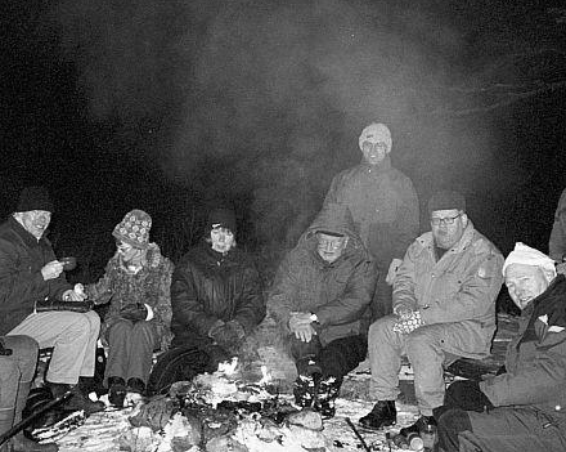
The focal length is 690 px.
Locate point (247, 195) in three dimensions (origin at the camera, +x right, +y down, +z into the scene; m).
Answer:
(-0.80, -0.70, 15.57)

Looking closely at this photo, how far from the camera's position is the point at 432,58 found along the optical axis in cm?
1198

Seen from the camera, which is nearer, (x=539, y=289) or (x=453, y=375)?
(x=539, y=289)

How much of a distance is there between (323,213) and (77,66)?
39.7 ft

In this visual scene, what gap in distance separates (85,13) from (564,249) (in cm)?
1048

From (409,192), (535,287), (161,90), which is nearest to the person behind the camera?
(535,287)

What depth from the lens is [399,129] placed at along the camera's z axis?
38.1 feet

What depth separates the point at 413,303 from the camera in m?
5.10

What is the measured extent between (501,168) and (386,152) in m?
12.0

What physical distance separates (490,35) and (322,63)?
2.96m

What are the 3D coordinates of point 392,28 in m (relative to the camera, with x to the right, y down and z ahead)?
(1.88, -3.36, 11.84)

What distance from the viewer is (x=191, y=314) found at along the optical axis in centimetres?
531

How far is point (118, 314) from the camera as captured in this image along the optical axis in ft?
17.4

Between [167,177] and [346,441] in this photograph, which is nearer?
[346,441]

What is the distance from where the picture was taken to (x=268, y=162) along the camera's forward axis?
1382 cm

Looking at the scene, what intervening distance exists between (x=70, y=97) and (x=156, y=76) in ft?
9.97

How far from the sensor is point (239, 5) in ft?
38.2

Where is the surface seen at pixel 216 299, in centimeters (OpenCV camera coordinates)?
(-53, 59, 549)

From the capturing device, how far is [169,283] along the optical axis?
18.4ft

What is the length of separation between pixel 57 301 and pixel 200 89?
9.42 m

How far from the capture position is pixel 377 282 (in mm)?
5944

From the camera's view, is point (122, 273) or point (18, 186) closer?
point (122, 273)

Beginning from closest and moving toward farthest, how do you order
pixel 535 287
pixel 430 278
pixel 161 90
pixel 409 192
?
pixel 535 287
pixel 430 278
pixel 409 192
pixel 161 90
